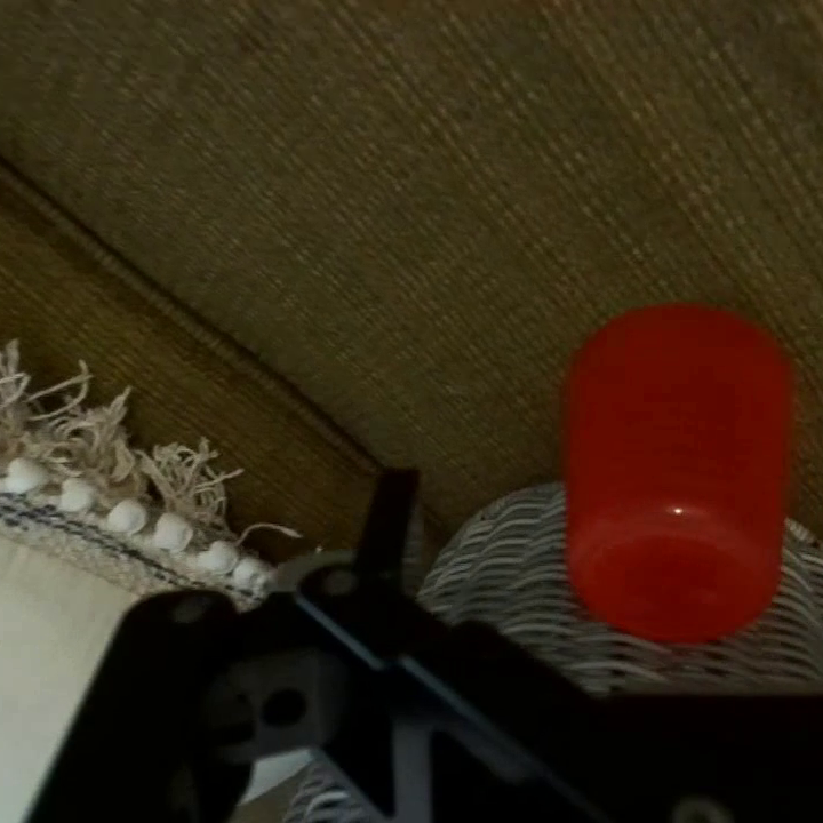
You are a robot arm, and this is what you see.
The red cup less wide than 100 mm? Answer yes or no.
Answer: yes
